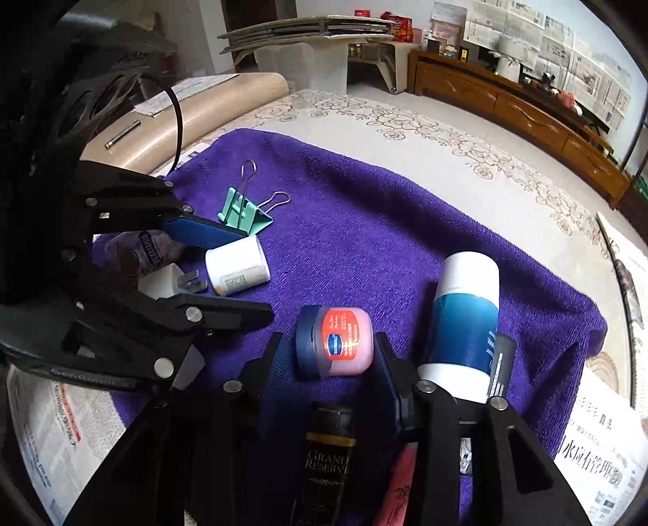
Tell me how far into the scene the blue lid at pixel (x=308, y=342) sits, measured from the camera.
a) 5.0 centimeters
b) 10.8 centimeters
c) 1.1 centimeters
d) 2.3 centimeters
b
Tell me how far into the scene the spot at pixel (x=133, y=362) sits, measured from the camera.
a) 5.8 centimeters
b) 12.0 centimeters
a
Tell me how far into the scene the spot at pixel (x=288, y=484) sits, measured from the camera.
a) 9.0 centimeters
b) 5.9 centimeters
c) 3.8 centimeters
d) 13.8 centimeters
a
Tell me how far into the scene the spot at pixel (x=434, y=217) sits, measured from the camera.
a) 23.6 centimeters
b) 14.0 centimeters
b
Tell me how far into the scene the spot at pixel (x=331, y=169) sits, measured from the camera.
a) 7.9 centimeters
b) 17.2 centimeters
b
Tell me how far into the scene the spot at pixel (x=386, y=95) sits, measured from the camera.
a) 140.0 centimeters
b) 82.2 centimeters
a
